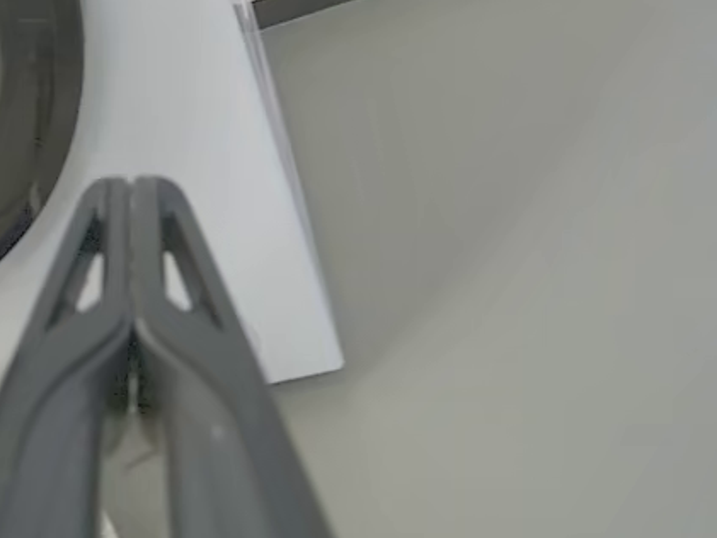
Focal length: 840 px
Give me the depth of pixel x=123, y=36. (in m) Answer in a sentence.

Relative to the camera, pixel x=123, y=36 sits at a depth of 0.439 m.

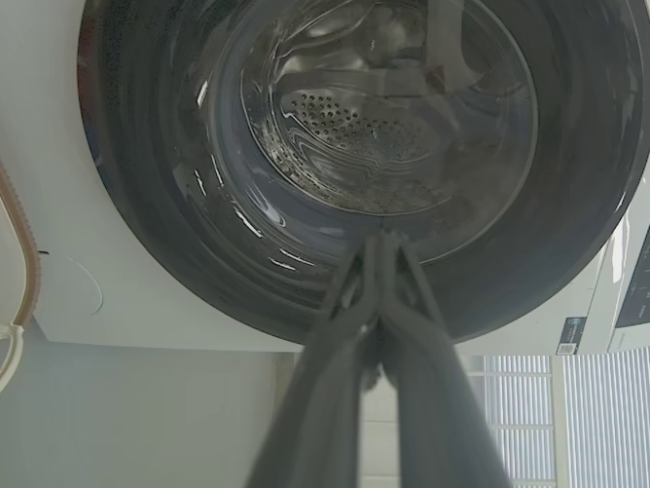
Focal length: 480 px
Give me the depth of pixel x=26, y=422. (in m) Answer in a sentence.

Relative to the camera, pixel x=26, y=422 sits at a depth of 0.718 m.

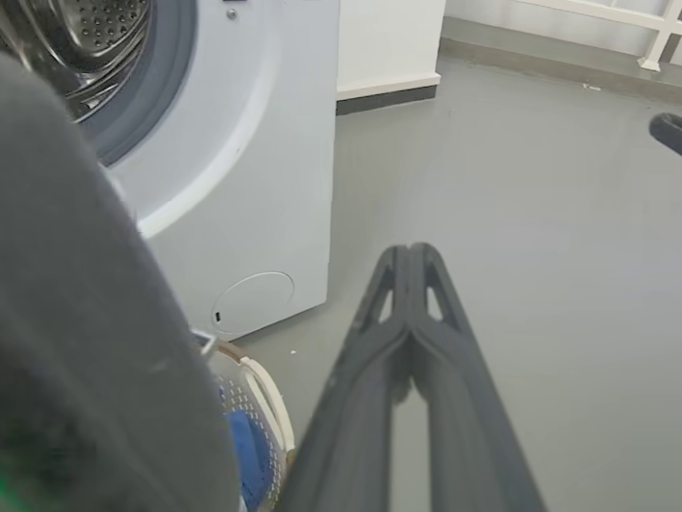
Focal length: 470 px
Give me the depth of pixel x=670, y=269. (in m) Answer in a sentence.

Relative to the camera, pixel x=670, y=269 sits at a depth of 0.861 m.

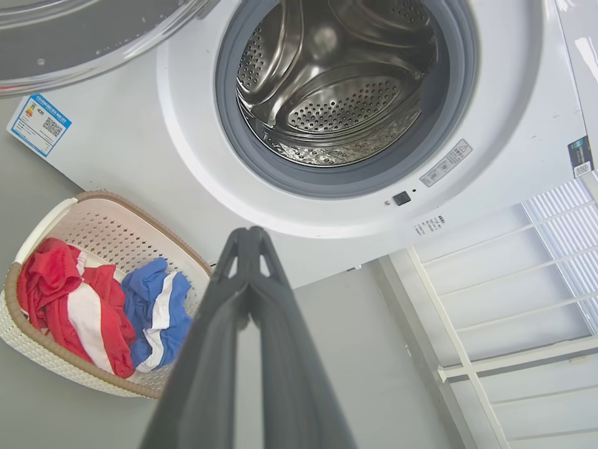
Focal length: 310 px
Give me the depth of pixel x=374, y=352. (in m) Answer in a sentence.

Relative to the camera, pixel x=374, y=352 sits at a depth of 1.386 m.

